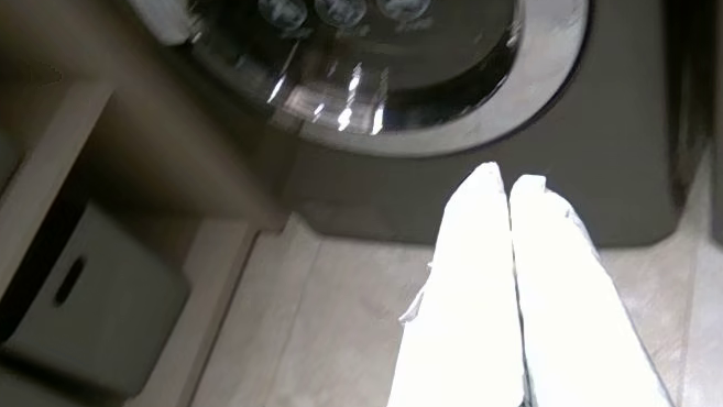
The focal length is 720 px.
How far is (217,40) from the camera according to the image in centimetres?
96.4

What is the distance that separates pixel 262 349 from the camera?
1381mm

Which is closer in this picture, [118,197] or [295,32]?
[295,32]

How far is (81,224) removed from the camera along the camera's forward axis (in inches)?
46.77

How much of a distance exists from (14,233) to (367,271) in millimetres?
588

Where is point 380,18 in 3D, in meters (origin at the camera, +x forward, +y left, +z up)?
(0.853, -0.021, 0.213)

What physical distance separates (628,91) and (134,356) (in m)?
0.957

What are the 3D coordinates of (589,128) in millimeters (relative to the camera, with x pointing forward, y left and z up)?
(922, -293, 98)

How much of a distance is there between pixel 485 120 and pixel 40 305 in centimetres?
71.8

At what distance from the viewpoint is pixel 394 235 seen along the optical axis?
1.327 m

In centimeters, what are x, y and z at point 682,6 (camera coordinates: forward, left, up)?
(82.1, -37.1, 23.0)

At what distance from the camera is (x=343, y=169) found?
116.9 cm

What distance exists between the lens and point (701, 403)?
98.6 cm

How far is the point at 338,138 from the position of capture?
1055 millimetres

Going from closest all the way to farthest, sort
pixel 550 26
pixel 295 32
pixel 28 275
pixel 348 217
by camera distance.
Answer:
pixel 550 26 < pixel 295 32 < pixel 28 275 < pixel 348 217

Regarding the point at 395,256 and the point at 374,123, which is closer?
the point at 374,123

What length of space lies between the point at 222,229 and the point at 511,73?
0.841 m

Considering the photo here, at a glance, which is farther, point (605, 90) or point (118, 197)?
point (118, 197)

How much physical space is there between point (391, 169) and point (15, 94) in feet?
2.030

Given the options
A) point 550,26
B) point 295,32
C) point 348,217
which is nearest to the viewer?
point 550,26

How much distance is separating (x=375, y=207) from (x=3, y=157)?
0.556 meters

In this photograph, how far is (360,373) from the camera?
126.1 centimetres

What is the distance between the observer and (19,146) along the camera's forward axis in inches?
44.43
